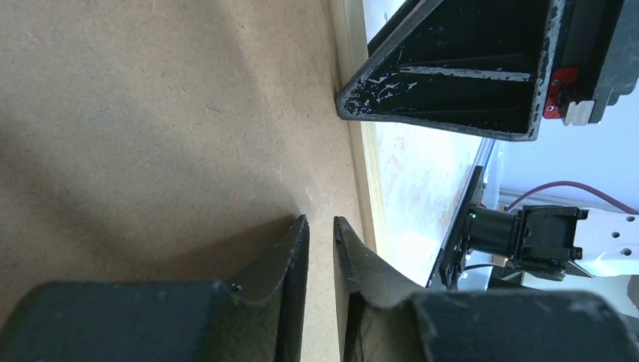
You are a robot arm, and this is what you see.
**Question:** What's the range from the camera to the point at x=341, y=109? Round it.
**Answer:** Estimated at 16 centimeters.

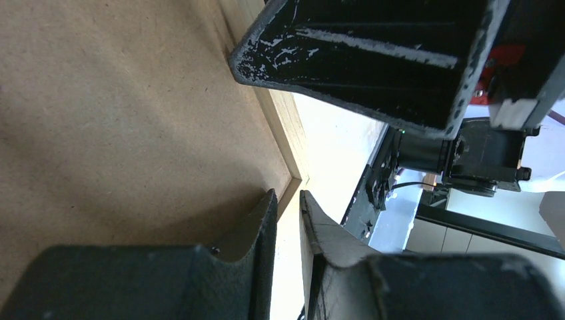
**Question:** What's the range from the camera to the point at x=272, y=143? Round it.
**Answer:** Estimated at 15 centimeters.

